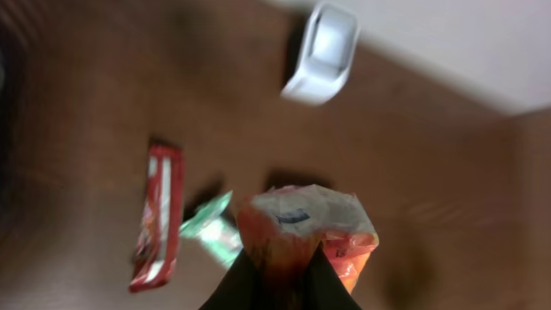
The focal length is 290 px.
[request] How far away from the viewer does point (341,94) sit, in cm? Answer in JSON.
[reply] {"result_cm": 54.6}
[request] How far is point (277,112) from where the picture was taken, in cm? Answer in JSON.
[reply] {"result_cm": 47.4}
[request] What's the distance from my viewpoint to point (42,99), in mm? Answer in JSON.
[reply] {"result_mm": 326}
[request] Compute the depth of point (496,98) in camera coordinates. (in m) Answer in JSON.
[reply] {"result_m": 0.793}
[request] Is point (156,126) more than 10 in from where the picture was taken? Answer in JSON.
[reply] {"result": true}
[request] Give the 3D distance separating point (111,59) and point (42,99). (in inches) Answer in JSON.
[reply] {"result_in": 3.5}
